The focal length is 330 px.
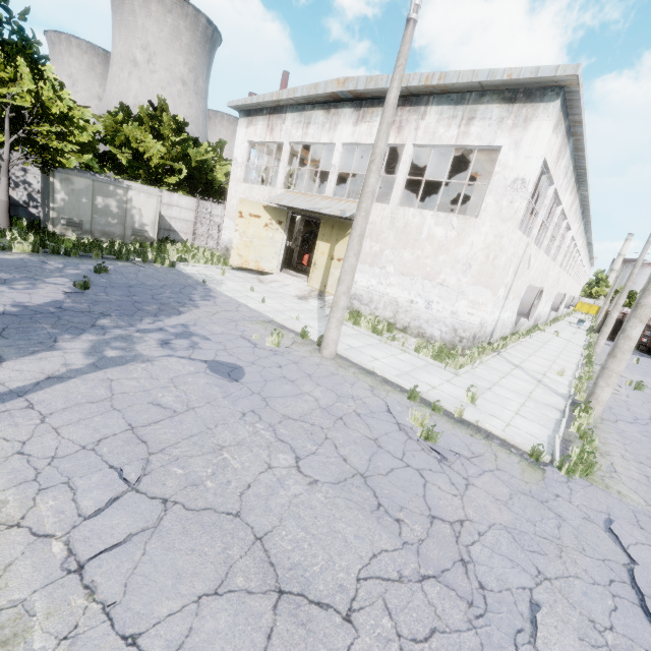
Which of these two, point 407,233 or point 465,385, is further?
point 407,233

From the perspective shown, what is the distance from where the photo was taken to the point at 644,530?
545 cm

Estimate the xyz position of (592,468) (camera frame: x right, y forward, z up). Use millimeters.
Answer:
(5483, 6684, -2935)

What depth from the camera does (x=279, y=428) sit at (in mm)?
5754

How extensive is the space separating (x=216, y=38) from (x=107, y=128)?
82999 mm

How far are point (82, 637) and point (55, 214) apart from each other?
20886 mm

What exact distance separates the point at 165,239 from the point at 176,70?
3017 inches

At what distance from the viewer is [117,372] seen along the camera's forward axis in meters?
6.24

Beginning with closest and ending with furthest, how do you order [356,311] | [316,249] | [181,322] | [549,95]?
[181,322], [549,95], [356,311], [316,249]

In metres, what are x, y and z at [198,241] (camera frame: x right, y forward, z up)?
(-10.23, 26.30, 6.78)

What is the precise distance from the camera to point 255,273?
21.4 meters

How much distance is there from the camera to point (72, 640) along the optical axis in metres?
2.52

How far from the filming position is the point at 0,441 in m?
4.11

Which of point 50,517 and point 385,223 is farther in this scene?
point 385,223

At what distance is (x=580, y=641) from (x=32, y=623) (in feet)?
17.0

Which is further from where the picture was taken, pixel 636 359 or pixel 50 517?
pixel 636 359

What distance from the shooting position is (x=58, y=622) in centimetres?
261

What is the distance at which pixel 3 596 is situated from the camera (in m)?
2.68

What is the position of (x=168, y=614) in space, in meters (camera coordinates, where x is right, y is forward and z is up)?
(-1.36, 2.82, -2.51)

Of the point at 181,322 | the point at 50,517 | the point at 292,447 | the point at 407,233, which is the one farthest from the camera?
the point at 407,233

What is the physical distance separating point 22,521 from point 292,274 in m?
19.5

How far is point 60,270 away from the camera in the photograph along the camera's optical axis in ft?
38.6

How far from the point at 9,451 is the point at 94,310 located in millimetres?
5779
